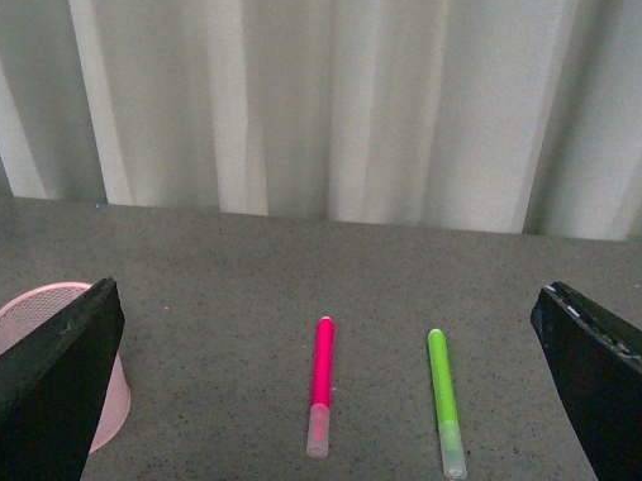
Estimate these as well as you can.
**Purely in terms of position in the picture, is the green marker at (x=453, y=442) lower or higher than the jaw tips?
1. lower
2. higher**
1. lower

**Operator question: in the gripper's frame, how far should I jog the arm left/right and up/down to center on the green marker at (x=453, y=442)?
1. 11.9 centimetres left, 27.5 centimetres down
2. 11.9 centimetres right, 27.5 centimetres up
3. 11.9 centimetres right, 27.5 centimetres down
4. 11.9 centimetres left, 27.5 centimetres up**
3. 11.9 centimetres right, 27.5 centimetres down

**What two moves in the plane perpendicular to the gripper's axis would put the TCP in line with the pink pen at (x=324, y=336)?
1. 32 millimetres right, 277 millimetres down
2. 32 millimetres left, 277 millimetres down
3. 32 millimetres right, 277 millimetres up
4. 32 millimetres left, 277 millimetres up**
1. 32 millimetres right, 277 millimetres down

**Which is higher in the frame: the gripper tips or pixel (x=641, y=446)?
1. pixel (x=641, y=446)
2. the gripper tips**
2. the gripper tips

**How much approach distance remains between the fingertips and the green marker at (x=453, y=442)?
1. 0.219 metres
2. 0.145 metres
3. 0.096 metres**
2. 0.145 metres

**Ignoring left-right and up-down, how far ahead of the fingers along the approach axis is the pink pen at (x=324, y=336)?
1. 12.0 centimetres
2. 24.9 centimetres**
2. 24.9 centimetres

